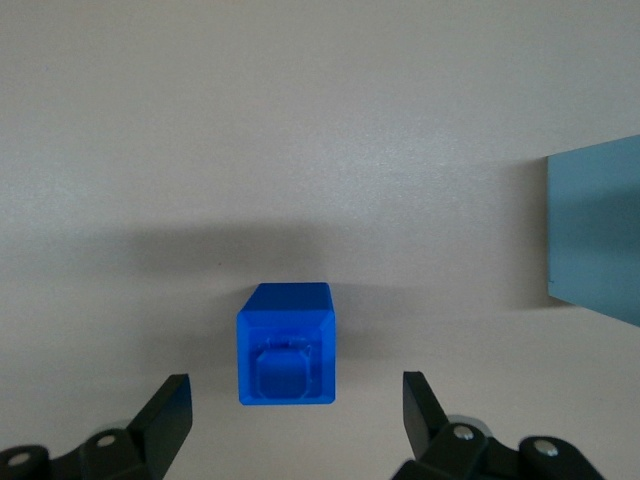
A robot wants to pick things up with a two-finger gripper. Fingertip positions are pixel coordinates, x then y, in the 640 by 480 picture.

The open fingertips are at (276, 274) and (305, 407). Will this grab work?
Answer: Yes

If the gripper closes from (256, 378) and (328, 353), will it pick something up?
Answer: No

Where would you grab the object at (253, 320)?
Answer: [[224, 343], [354, 338]]

